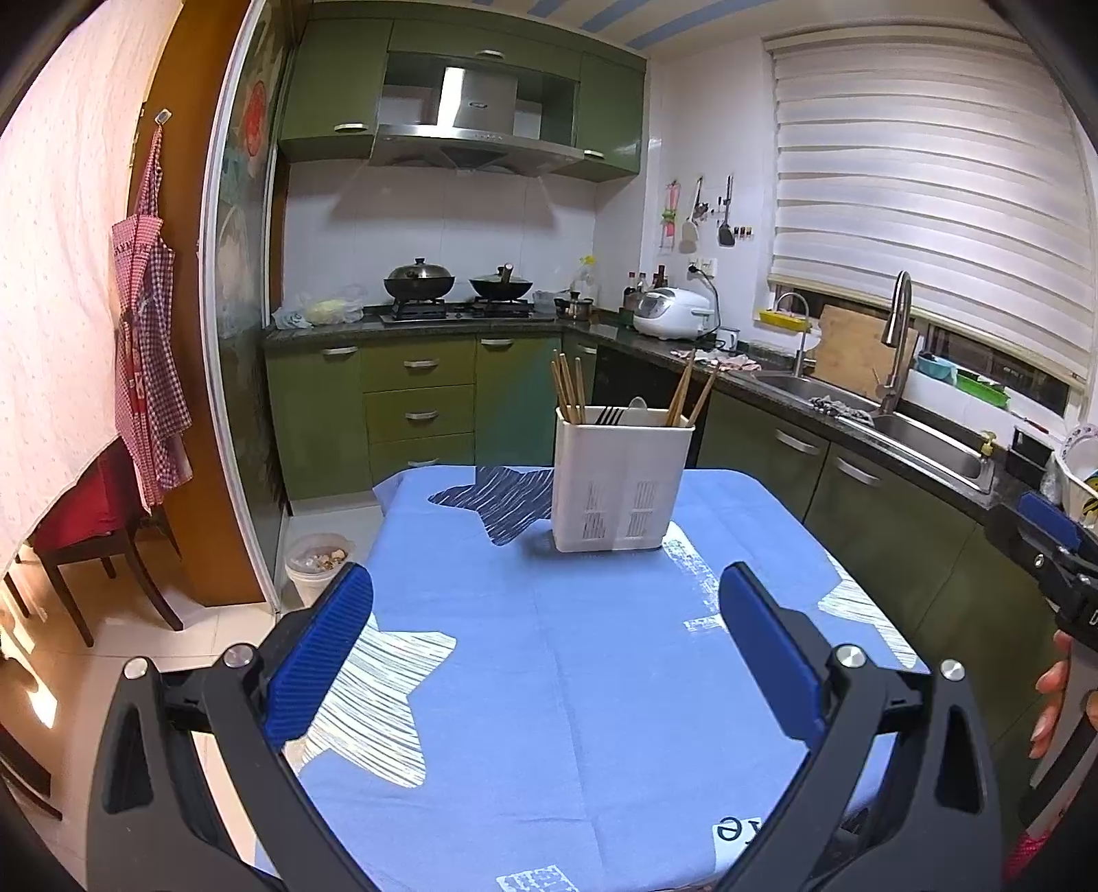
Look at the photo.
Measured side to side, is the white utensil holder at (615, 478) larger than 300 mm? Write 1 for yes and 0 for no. 0
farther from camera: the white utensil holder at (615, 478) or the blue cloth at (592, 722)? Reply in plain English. Given the white utensil holder at (615, 478) and the blue cloth at (592, 722), the farther one from the lens is the white utensil holder.
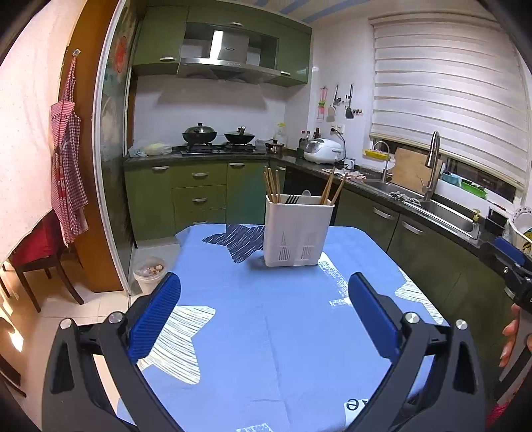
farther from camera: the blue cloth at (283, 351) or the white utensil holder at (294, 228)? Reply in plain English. Given the blue cloth at (283, 351) and the white utensil holder at (294, 228), the farther one from the lens is the white utensil holder.
